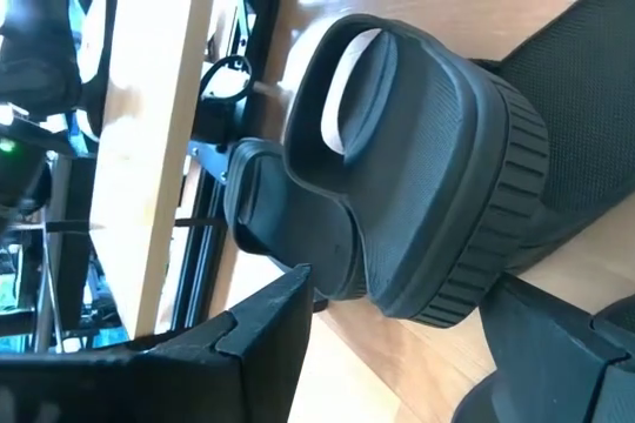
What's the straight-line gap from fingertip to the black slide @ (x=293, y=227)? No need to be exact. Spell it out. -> Twenty-two centimetres
